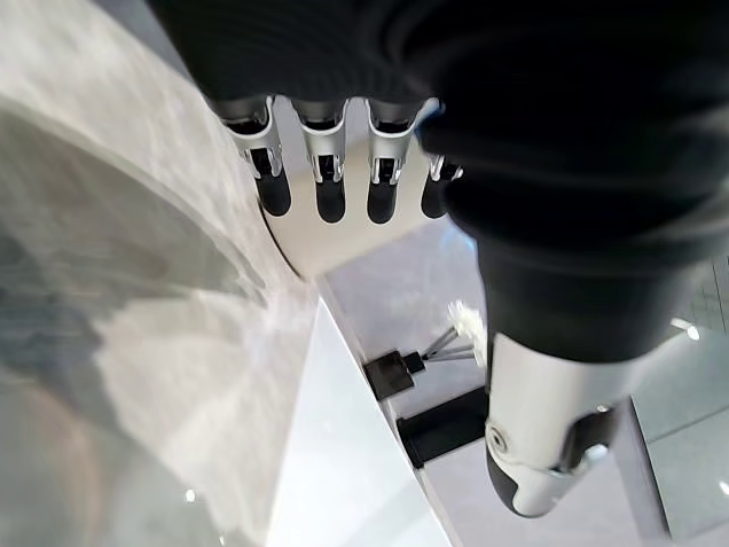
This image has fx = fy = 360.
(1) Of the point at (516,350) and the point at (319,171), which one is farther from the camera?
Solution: My answer is the point at (319,171).
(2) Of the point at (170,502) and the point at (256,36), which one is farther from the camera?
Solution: My answer is the point at (170,502).
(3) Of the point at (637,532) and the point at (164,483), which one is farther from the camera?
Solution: My answer is the point at (637,532).
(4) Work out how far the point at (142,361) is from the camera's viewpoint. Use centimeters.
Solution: Approximately 13.8 centimeters.
